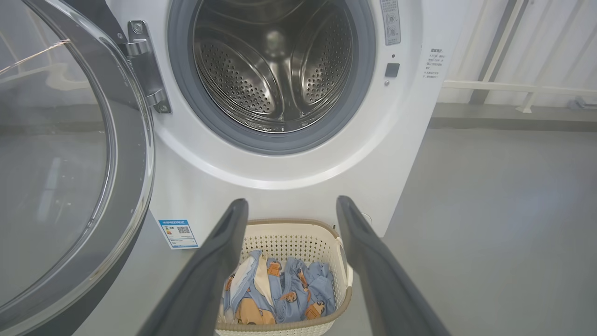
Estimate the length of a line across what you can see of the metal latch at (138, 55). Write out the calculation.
Physical size ≈ 12.3 cm
Endpoints: (129, 22), (154, 108)
Size in pixels = sqrt((154 - 129)^2 + (108 - 22)^2) = 90 px
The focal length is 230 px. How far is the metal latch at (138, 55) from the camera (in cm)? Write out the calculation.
Depth = focal length * physical size / size in pixels = 230 * 12.3 / 90 = 31.4 cm
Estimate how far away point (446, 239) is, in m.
0.651
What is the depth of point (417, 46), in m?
0.362
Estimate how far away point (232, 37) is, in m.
0.579
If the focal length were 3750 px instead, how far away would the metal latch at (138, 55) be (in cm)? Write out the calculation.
Depth = focal length * physical size / size in pixels = 3750 * 12.3 / 90 = 512.5 cm
